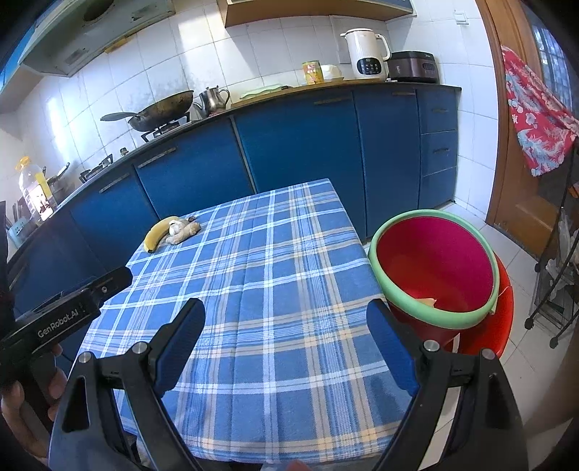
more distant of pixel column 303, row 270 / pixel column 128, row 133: Pixel column 128, row 133.
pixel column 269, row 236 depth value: 0.410 m.
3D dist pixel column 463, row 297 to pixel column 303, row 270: 0.361 m.
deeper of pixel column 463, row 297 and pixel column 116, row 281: Pixel column 463, row 297.
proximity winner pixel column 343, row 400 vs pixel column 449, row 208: Pixel column 343, row 400.
